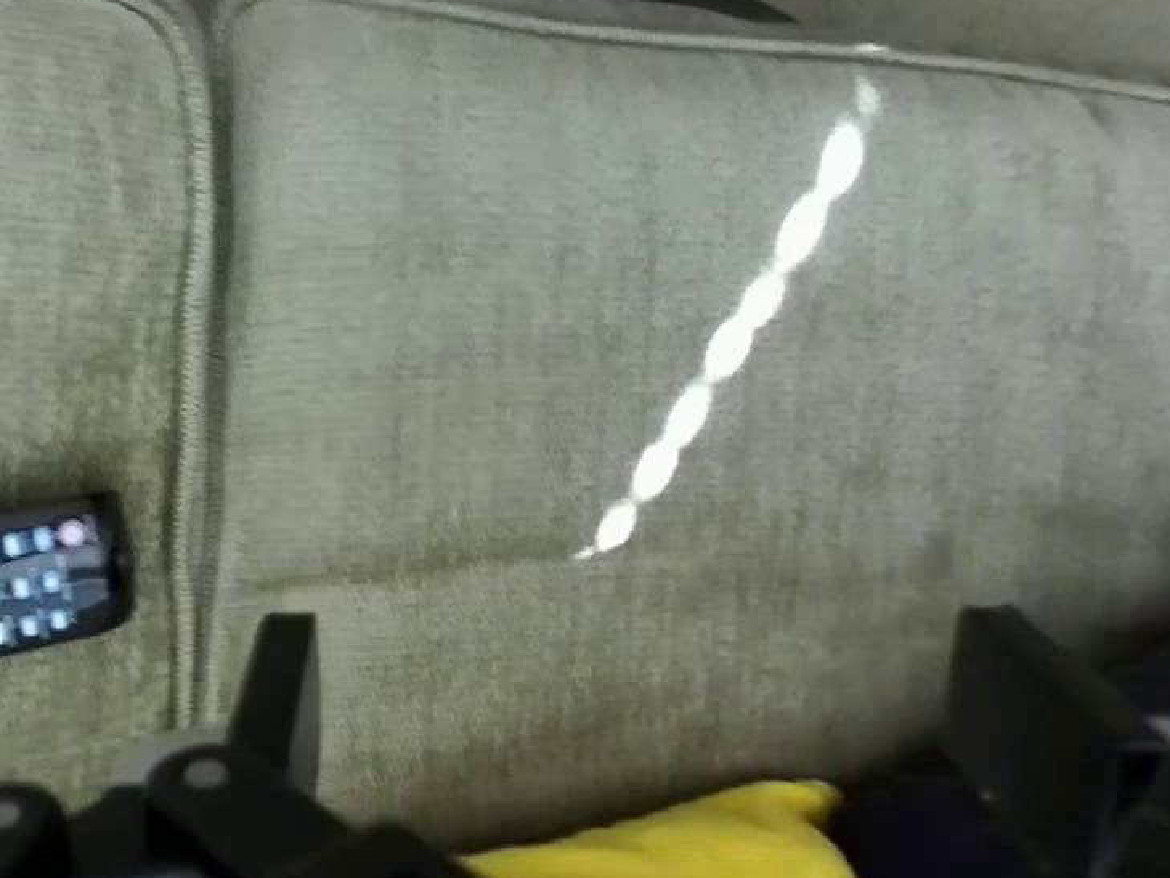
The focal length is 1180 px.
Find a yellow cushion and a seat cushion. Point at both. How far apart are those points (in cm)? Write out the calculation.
Yellow cushion: pixel (727, 853), depth ≈ 43.6 cm
Seat cushion: pixel (771, 342), depth ≈ 47.0 cm
Offset across the image ≈ 19.5 cm
Depth offset = 47.0 - 43.6 = 3.4 cm
Total distance = √(offset across the image² + depth offset²) = √(19.5² + 3.4²) = 19.8 cm
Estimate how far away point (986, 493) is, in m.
0.51
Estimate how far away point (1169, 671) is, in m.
0.50
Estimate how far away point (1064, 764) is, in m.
0.13
